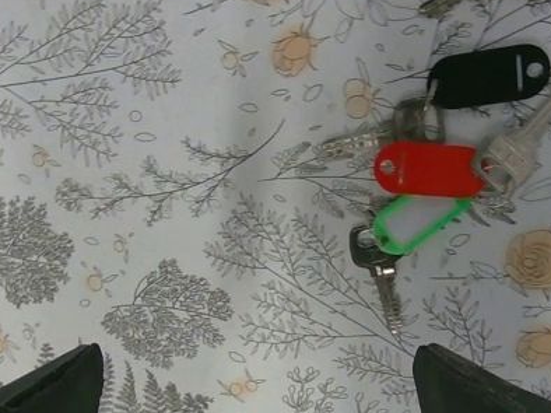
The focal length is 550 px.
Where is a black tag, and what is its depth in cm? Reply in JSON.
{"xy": [504, 74], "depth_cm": 22.3}
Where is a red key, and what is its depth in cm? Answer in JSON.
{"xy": [411, 167], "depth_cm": 23.5}
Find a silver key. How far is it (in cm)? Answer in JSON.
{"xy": [504, 160], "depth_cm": 22.9}
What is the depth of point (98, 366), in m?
0.146
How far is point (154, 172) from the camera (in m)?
0.275
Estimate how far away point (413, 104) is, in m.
0.235
